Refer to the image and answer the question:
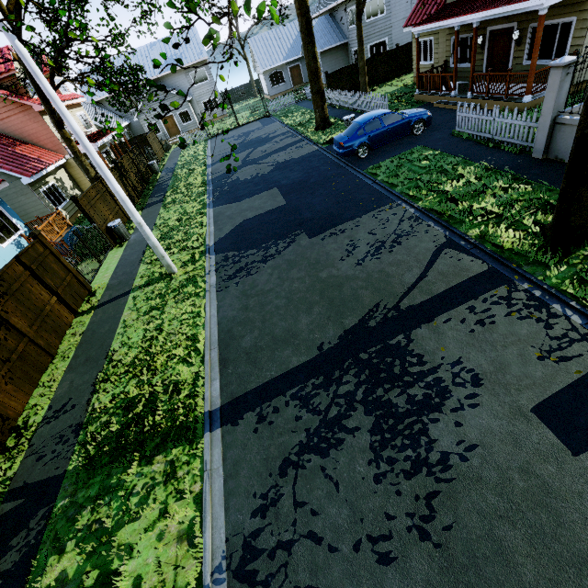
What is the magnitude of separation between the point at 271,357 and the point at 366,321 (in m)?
2.22

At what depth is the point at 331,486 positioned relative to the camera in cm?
429

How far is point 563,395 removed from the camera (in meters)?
4.30

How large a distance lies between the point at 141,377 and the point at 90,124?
95.2 feet

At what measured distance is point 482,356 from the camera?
509 centimetres

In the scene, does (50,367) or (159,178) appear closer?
(50,367)

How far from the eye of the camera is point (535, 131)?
10.2m

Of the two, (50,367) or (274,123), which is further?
(274,123)

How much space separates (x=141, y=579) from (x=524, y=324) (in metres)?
7.21

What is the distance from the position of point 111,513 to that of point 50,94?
9.10 meters

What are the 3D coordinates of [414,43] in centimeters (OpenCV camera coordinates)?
(835, -1730, 2031)

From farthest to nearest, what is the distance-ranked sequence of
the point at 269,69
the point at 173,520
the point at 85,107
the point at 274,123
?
the point at 269,69 > the point at 85,107 > the point at 274,123 > the point at 173,520

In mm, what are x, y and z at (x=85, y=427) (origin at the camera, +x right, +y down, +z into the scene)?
(-4438, 2851, 6270)

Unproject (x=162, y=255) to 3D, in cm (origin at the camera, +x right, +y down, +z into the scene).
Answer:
(-446, -129, 994)

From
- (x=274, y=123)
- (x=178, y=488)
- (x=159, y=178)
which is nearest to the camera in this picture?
(x=178, y=488)

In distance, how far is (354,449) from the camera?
15.0ft

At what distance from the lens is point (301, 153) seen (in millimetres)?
17266

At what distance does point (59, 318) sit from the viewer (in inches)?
365

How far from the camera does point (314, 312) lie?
7.07 m

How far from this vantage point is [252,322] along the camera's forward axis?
24.5 feet

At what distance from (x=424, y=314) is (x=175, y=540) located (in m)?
5.77

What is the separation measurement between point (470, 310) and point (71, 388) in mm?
9461

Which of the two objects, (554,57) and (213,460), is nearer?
(213,460)
